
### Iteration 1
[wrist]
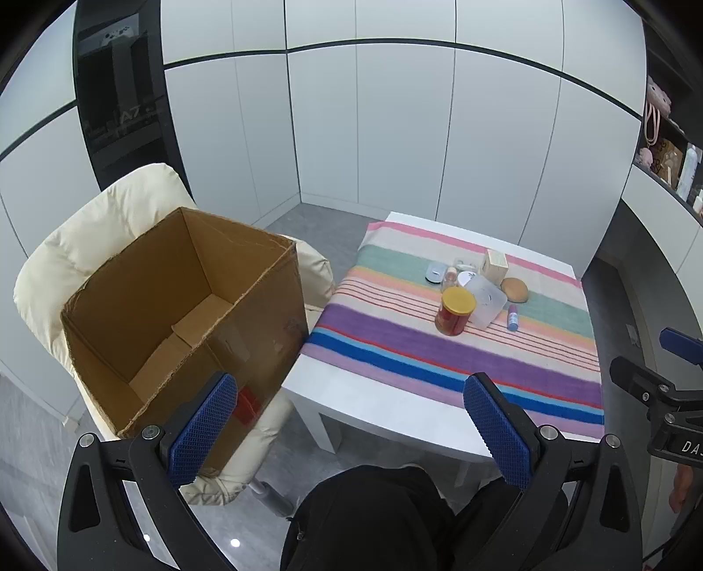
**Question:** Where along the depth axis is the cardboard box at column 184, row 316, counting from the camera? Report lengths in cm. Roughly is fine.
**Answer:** 48 cm

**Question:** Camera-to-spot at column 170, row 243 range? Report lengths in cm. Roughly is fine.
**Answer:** 40 cm

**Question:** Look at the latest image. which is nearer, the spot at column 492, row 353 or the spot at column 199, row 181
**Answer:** the spot at column 492, row 353


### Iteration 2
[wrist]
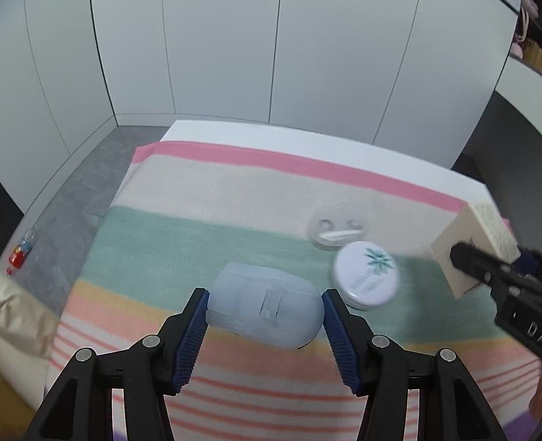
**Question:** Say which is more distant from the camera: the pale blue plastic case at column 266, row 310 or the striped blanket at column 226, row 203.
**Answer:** the striped blanket

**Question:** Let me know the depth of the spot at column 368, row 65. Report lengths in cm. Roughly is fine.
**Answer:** 70 cm


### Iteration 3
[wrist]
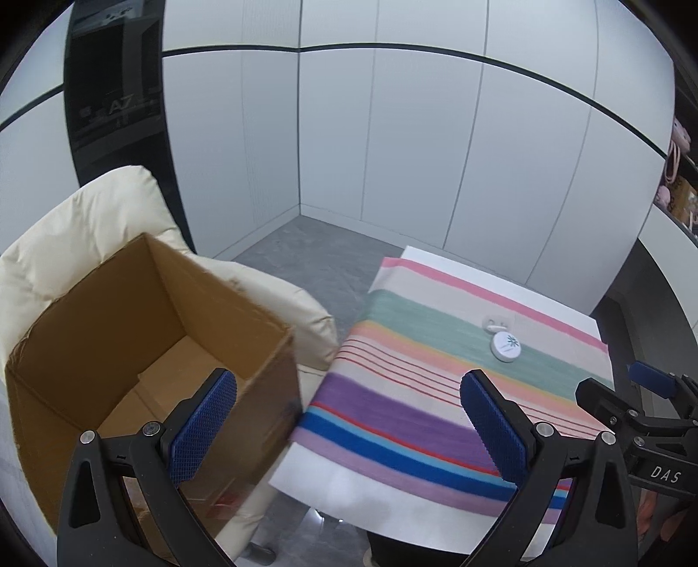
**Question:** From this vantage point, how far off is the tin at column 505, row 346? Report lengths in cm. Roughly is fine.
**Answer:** 38 cm

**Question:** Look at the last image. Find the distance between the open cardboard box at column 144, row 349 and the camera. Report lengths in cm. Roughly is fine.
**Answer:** 33 cm

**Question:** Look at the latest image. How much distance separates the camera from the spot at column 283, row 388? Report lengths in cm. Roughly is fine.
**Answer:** 23 cm

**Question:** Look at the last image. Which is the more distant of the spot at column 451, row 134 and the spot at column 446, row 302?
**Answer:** the spot at column 451, row 134

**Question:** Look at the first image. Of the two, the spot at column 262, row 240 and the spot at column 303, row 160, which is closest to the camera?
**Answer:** the spot at column 262, row 240

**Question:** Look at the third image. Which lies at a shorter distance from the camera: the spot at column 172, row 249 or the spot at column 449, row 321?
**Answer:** the spot at column 172, row 249

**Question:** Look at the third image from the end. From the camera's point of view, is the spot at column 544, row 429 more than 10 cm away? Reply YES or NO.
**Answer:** NO

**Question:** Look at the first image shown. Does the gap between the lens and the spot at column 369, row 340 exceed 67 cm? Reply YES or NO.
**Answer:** NO

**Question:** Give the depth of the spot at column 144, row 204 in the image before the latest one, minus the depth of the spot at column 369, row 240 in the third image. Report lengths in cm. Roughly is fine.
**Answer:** -122 cm

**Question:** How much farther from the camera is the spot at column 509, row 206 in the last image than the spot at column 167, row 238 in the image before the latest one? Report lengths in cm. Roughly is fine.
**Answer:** 76 cm

